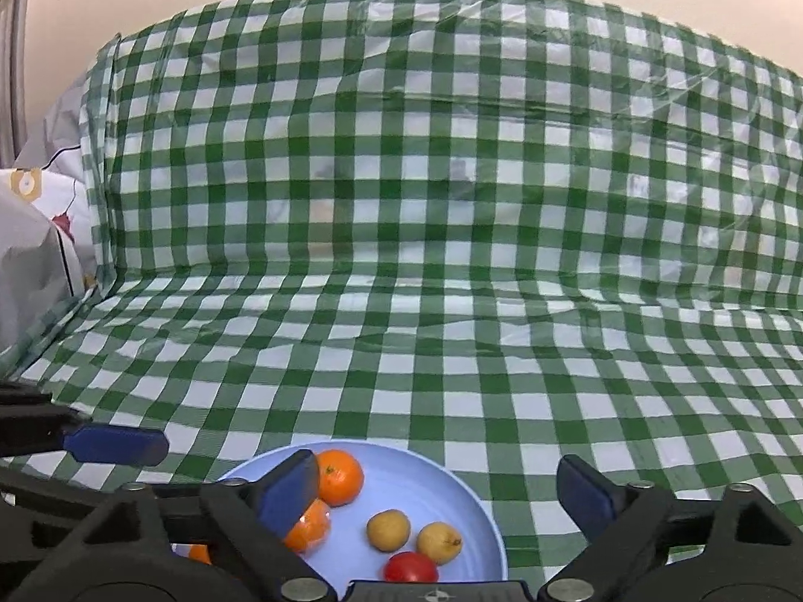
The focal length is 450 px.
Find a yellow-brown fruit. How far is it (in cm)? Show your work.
Position in the image: (388, 529)
Edge pixels: (365, 531), (411, 531)
Span in pixels = 411 - 365 = 46 px
Actual span ≈ 2.8 cm
Distance = focal length × actual span / span in pixels = 450 × 2.8 / 46 = 27.4 cm
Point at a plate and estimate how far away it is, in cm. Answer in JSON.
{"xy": [479, 510], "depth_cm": 27.0}
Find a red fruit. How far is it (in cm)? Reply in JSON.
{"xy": [411, 567], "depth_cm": 23.0}
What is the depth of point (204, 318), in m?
0.496
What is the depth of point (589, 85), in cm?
51.1
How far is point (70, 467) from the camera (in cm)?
28.0
